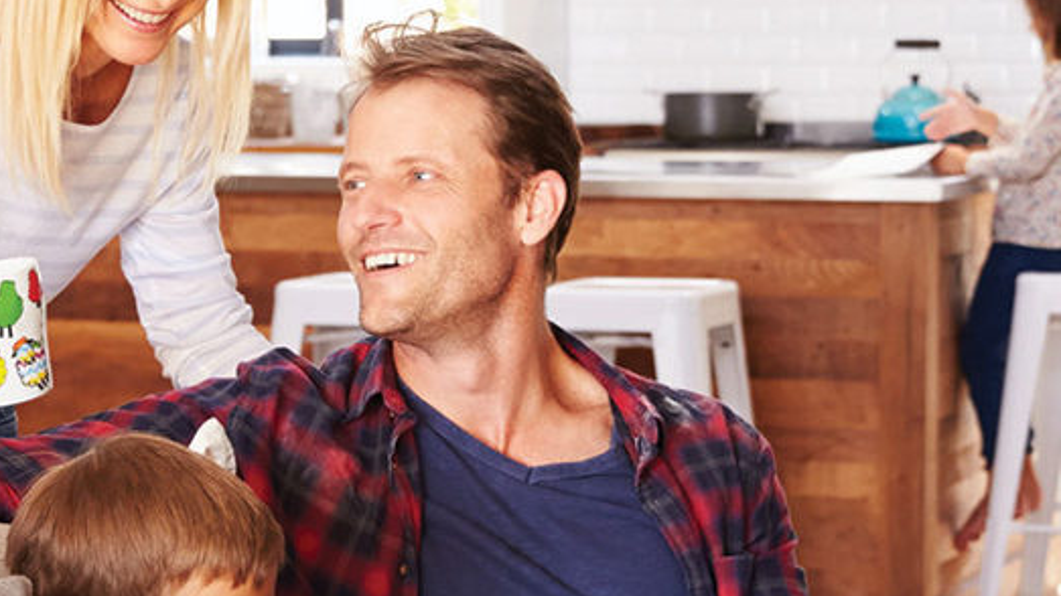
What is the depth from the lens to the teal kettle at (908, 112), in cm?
617.2
